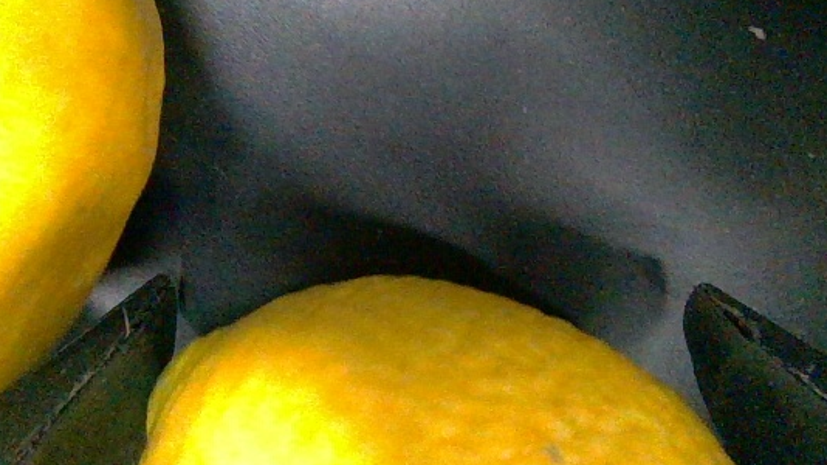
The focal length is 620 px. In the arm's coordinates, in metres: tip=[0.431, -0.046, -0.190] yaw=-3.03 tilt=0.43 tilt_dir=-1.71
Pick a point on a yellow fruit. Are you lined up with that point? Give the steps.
Yellow fruit: pixel (25, 59)
Going straight down, the gripper lands at: (426, 302)
Error right in the image ~ -0.048 m
Error up in the image ~ 0.037 m
Image right, in the arm's axes = (cos(yaw), sin(yaw)) = (cos(-3.03), sin(-3.03)) = (-0.994, -0.111)
Image up, in the arm's axes = (-sin(yaw), cos(yaw)) = (0.111, -0.994)
Move = error right * image right + error up * image up = -0.048 * (-0.994, -0.111) + 0.037 * (0.111, -0.994) = (0.052, -0.031) m
Goal = tip + move = (0.431, -0.046) + (0.052, -0.031) = (0.483, -0.077) m
Distance to move = sqrt(0.052**2 + (-0.031)**2) = 0.061 m
Lined up (within 0.02 m)? 0.061 >= 0.02, so no
